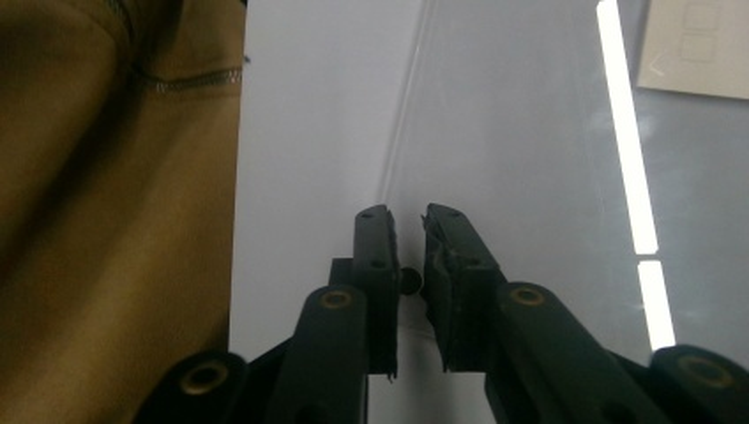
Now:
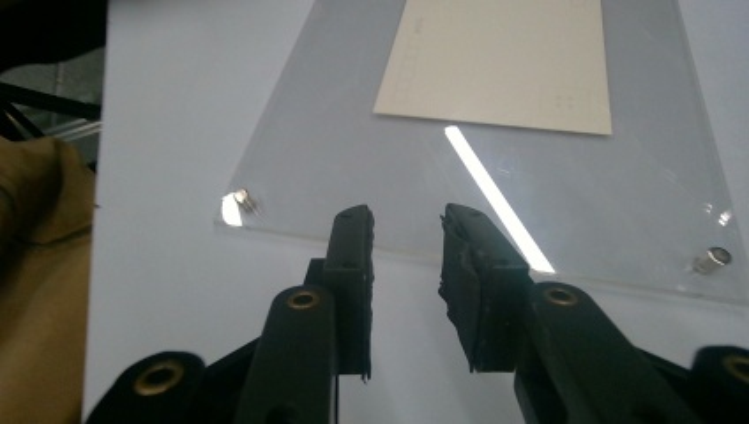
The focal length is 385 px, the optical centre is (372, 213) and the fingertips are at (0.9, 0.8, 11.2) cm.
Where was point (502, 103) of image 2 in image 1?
out of view
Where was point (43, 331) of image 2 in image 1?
[174, 225]
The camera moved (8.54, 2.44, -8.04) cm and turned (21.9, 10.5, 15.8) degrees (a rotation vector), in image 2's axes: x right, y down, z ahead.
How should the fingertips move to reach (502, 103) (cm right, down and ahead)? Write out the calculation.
In image 1: out of view, so can't triangulate
Estimated depth ≈ 22.2 cm
Right of the camera = (x - centre x) × depth / focal length = (502 - 372) × 22.2 / 385 = 7.5 cm
Down from the camera = (y - centre y) × depth / focal length = (103 - 213) × 22.2 / 385 = -6.3 cm
Offset = (right, down, depth) - fingertips = (7.5, -6.3, 22.2) - (0.9, 0.8, 11.2) = (6.6, -7.1, 11.0) cm
Between the fingers? no
